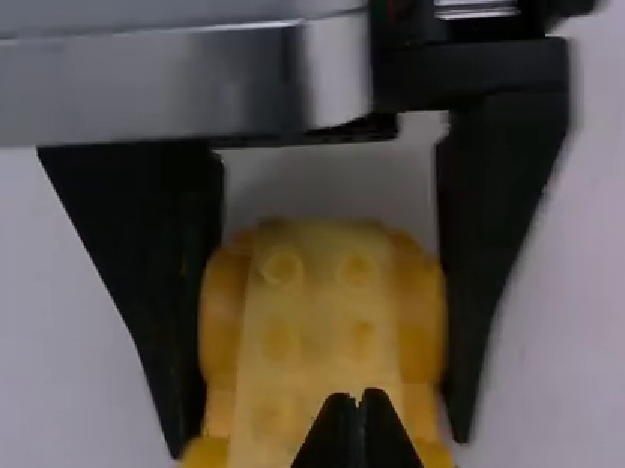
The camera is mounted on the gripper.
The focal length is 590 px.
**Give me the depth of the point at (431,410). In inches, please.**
5 in.

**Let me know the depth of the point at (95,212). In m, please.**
0.12 m.

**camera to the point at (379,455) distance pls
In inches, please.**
3 in.

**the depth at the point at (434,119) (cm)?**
20 cm.

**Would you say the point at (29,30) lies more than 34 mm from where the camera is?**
Yes.

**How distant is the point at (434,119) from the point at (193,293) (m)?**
0.11 m.

